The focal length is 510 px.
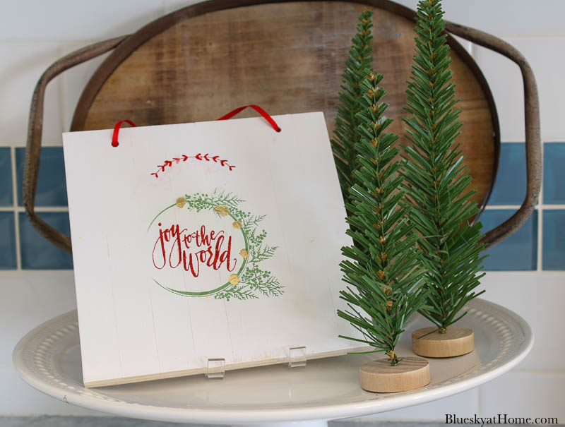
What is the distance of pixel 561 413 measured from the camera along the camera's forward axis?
708mm

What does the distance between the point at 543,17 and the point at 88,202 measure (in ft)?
2.02

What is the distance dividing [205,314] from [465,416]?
48 cm

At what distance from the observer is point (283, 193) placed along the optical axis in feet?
1.50

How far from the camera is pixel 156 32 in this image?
64 cm

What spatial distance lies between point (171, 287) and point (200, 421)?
0.40 feet

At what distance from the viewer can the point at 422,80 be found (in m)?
0.42

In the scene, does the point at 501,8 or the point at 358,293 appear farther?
the point at 501,8

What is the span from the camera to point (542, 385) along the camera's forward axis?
2.32ft

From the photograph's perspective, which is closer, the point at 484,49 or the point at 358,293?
the point at 358,293

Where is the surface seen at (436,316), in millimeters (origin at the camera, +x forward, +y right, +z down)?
(446, 136, 91)

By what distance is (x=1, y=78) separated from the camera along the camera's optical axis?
705 millimetres

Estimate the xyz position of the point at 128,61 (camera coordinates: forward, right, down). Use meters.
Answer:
(0.64, -0.19, -0.19)

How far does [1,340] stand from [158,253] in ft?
1.49

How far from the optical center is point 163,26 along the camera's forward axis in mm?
636

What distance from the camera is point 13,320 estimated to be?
28.9 inches

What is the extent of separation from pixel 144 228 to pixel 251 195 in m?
0.10

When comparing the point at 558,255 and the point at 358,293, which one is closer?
the point at 358,293

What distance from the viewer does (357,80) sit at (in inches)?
20.0

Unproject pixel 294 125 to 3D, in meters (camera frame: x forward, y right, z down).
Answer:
(0.48, 0.01, -0.08)

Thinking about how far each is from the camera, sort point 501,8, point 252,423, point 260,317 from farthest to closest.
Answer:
point 501,8 > point 260,317 > point 252,423

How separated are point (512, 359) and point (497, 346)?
0.07m

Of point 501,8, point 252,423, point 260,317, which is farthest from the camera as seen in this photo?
point 501,8
